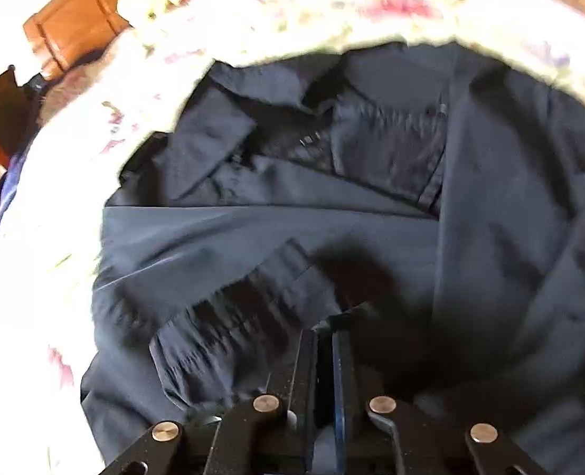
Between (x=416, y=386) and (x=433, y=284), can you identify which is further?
(x=433, y=284)

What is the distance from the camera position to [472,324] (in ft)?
0.455

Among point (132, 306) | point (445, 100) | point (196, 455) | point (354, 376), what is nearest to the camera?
point (196, 455)

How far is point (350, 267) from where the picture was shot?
0.587 feet

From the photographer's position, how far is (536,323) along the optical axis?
0.124m

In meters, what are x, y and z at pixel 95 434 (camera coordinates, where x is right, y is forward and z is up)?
(-0.131, 0.153, -0.121)

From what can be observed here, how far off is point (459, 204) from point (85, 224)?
1.202 ft

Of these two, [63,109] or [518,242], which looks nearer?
[518,242]

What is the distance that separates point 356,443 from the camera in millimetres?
63

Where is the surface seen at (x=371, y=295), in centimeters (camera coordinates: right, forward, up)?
(4.1, 16.3, -3.0)

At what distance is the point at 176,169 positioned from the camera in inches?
11.21

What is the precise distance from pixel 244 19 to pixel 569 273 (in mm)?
746

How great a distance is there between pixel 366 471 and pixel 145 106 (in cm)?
54.6

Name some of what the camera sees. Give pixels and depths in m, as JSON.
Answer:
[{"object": "sleeve cuff", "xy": [239, 323], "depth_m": 0.135}, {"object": "coat", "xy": [439, 222], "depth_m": 0.177}]

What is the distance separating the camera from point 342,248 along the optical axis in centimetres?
18.7

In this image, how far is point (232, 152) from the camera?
266mm

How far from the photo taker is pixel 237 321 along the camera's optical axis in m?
0.135

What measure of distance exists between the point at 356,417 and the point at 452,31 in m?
0.445
